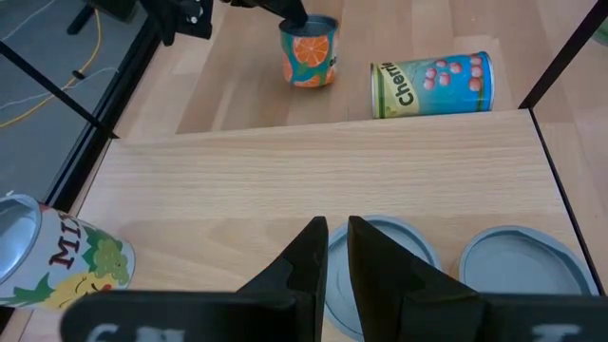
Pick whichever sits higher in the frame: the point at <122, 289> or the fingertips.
the fingertips
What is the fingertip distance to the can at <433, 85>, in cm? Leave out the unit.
20.1
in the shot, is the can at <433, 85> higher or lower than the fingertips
higher
